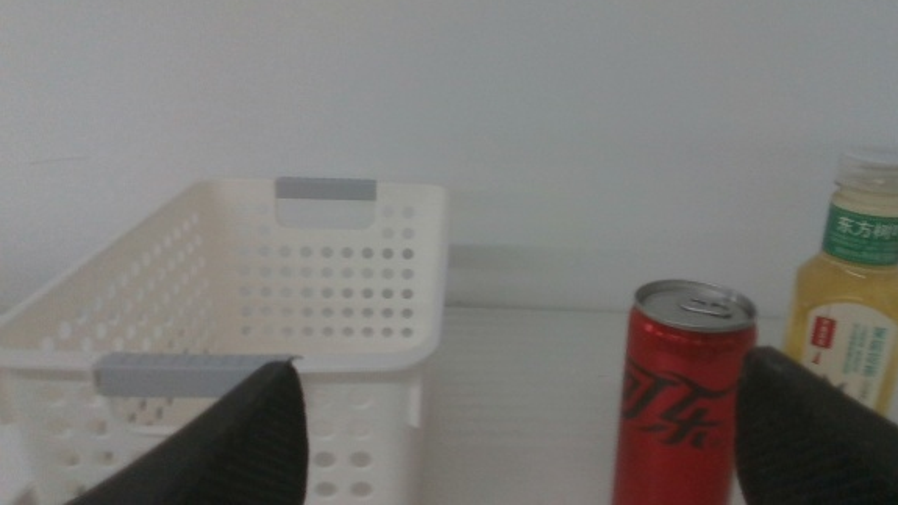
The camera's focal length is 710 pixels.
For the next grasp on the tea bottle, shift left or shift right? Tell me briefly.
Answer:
Easy: right.
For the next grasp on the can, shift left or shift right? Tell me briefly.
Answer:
Easy: right.
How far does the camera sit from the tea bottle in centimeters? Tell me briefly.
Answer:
It's roughly 37.1 cm from the lens.
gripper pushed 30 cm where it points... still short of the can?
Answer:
No.
